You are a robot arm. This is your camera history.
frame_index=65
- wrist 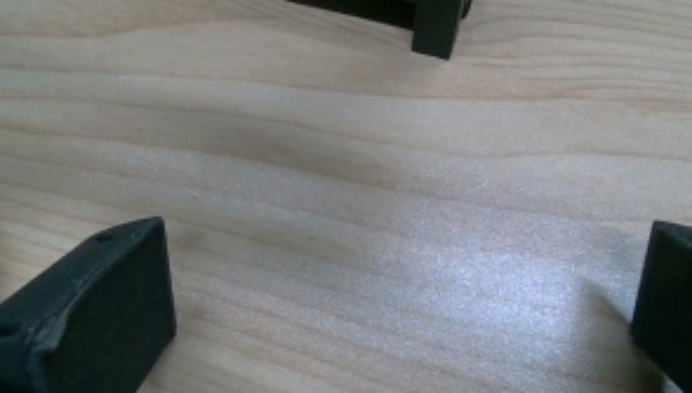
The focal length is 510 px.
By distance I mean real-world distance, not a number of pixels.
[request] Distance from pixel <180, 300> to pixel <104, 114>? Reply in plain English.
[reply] Straight-line distance, pixel <104, 114> to pixel <180, 300>: 2.8 in.
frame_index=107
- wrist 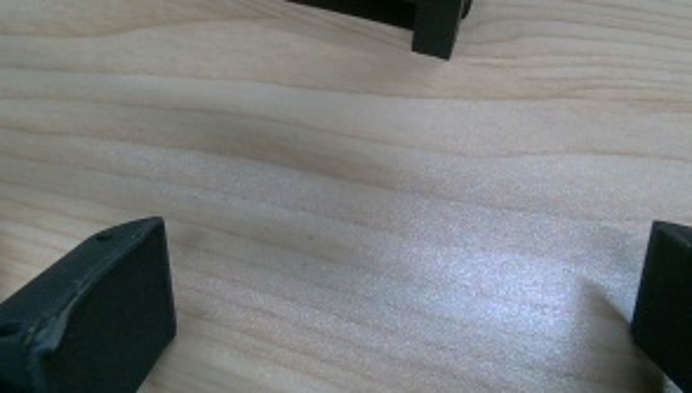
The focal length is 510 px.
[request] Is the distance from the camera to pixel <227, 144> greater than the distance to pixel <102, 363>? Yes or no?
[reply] yes
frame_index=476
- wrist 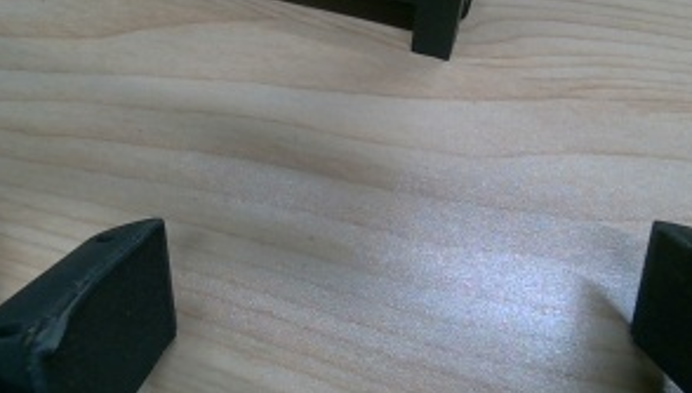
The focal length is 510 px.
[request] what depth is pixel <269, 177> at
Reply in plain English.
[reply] The z-distance from the camera to pixel <269, 177> is 6.3 in.
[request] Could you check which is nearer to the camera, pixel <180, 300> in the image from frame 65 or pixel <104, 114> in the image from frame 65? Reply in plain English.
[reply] Of pixel <180, 300> in the image from frame 65 and pixel <104, 114> in the image from frame 65, the lower depth value goes to pixel <180, 300> in the image from frame 65.
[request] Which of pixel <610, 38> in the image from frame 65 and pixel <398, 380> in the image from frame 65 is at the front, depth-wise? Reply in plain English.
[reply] In the depth comparison of pixel <610, 38> in the image from frame 65 and pixel <398, 380> in the image from frame 65, the closer one is pixel <398, 380> in the image from frame 65.
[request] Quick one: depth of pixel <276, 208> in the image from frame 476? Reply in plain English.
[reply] Looking through the camera, pixel <276, 208> in the image from frame 476 is about 6.1 in away.
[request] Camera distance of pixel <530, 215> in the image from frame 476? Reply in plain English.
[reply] Pixel <530, 215> in the image from frame 476 is at a depth of 5.8 in.
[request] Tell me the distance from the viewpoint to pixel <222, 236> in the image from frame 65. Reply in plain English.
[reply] Pixel <222, 236> in the image from frame 65 appears at a camera distance of 6.0 in.
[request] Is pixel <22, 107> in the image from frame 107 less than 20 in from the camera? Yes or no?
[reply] yes
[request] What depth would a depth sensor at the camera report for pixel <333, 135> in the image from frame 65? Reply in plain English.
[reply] The estimated depth of pixel <333, 135> in the image from frame 65 from the camera is 6.4 in.
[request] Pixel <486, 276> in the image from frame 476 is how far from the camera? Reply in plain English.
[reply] Pixel <486, 276> in the image from frame 476 lies at roughly 5.6 in from the camera.
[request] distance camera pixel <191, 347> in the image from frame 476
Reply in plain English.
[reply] The z-distance from the camera to pixel <191, 347> in the image from frame 476 is 5.5 in.
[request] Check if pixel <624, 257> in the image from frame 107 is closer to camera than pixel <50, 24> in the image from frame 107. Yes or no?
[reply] yes
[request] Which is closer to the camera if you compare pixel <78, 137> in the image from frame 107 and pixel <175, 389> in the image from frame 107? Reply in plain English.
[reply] Comparing how far pixel <78, 137> in the image from frame 107 and pixel <175, 389> in the image from frame 107 are from the camera, the nearer is pixel <175, 389> in the image from frame 107.
